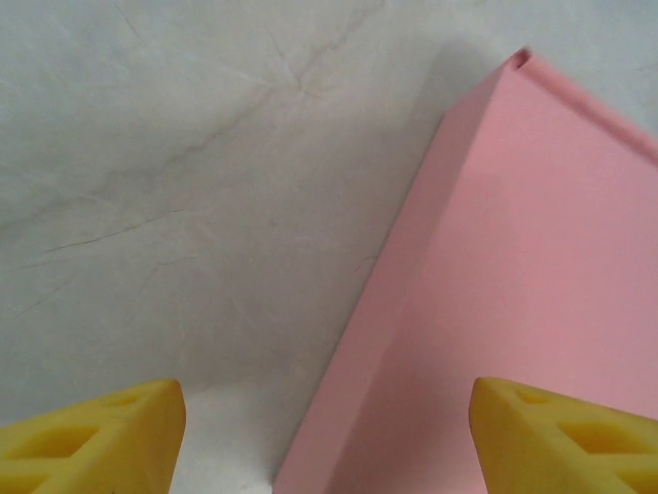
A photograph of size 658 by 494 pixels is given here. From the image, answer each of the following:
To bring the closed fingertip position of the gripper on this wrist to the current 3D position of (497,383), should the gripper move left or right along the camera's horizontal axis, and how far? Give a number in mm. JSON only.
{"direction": "right", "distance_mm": 36}

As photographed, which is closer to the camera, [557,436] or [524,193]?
[557,436]

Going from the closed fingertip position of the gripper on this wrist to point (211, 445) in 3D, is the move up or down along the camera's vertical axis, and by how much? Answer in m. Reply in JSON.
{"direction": "down", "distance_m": 0.028}

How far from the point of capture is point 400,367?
103 mm

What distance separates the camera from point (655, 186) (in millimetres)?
131

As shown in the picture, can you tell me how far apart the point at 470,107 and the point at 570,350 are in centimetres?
8.0

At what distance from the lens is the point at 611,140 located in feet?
0.415

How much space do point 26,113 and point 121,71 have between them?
31 millimetres

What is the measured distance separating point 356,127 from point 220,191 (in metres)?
0.055

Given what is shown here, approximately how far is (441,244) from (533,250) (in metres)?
0.029

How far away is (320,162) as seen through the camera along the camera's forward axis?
145 mm

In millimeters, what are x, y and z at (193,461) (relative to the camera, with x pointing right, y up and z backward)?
(-41, -68, -127)

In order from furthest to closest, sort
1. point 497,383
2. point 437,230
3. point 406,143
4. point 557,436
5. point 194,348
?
point 406,143 → point 194,348 → point 437,230 → point 497,383 → point 557,436

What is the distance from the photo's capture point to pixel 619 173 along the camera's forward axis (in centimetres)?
12.7

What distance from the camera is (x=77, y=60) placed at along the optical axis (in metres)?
0.128

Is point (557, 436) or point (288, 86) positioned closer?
point (557, 436)

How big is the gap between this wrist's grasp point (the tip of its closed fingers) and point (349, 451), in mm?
16

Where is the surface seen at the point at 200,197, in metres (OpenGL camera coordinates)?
(-0.041, 0.017, -0.134)

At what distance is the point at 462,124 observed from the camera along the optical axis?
0.428 feet

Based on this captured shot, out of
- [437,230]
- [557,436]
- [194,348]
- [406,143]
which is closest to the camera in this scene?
[557,436]

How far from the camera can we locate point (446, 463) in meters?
0.104

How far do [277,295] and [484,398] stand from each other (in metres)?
0.074

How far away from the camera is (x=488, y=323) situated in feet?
0.364

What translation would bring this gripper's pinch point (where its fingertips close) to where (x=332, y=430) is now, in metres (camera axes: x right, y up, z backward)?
(0.002, -0.014, -0.016)

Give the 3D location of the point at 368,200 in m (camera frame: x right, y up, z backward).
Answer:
(0.017, 0.018, -0.148)

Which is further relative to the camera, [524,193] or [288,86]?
[288,86]

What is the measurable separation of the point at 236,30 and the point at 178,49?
22 mm
